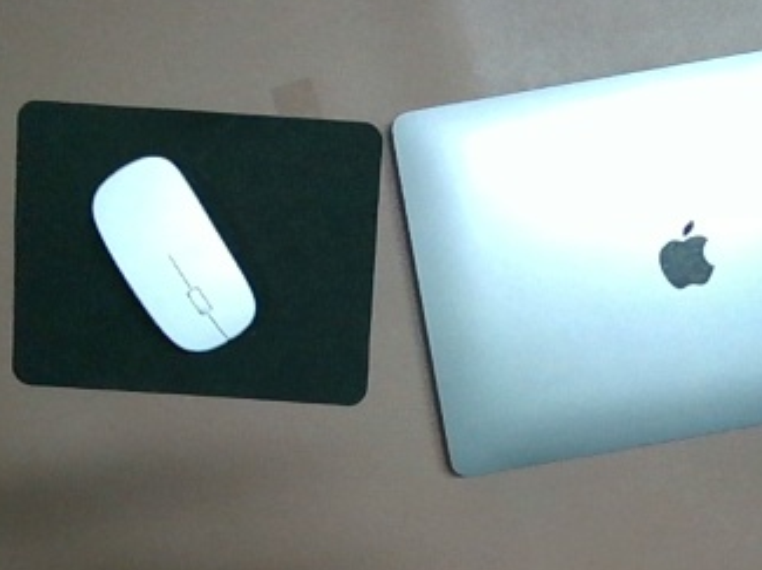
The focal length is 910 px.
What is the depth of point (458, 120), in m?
0.509
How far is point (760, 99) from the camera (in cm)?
51.1
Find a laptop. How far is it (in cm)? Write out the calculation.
Pixel: (674, 252)
Endpoints: (653, 72), (715, 430)
Span in the image = sqrt((715 - 653)^2 + (430 - 72)^2) = 363 px
True span: about 20.8 cm
Depth = focal length * true span / span in the image = 910 * 20.8 / 363 = 52.1 cm
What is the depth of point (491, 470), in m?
0.534
